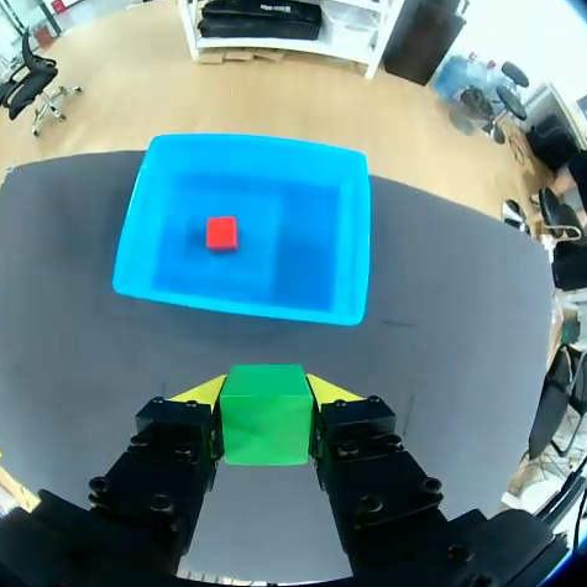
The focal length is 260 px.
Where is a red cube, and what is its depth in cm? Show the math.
Pixel: (221, 229)
Edge pixels: (221, 216), (221, 250)
Size in pixels = 250 - 216 = 34 px
Real size ≈ 3.5 cm
Depth = focal length · real size / size in pixels = 260 · 3.5 / 34 = 26.8 cm
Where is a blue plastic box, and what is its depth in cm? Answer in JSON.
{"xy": [298, 195], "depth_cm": 29.2}
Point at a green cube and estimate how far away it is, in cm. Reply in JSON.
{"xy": [266, 398], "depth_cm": 8.9}
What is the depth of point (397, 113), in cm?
113.6
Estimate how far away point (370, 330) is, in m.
0.28
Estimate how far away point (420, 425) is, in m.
0.27
